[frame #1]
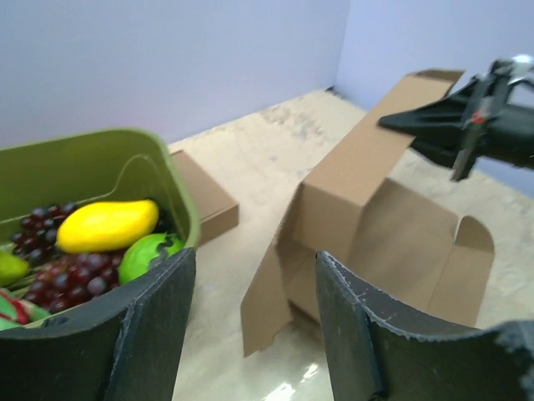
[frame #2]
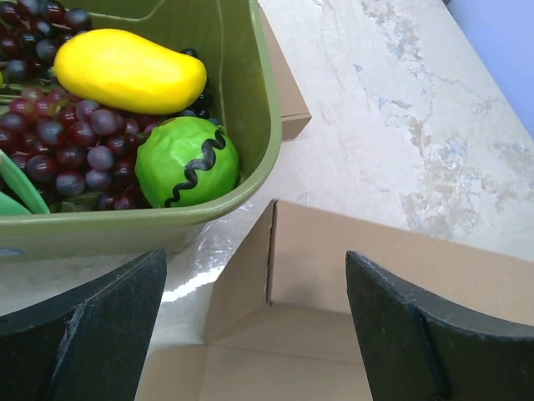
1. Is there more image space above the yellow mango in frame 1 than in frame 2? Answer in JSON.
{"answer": "yes"}
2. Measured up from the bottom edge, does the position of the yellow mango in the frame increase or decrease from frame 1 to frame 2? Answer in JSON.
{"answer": "increase"}
